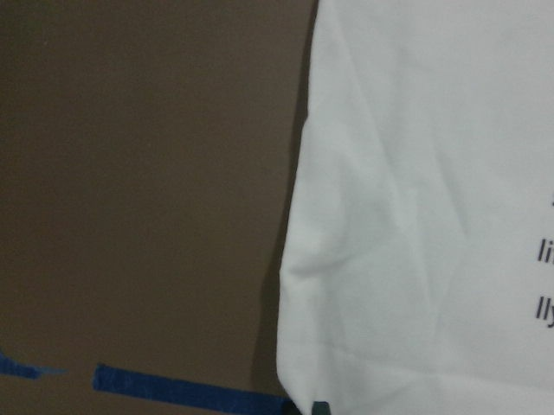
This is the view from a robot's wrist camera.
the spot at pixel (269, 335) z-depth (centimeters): 16
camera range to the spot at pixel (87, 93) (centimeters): 15
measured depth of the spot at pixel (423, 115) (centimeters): 15
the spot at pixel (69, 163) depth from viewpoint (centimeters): 15
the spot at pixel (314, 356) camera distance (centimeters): 16
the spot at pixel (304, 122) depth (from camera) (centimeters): 16
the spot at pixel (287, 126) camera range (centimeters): 16
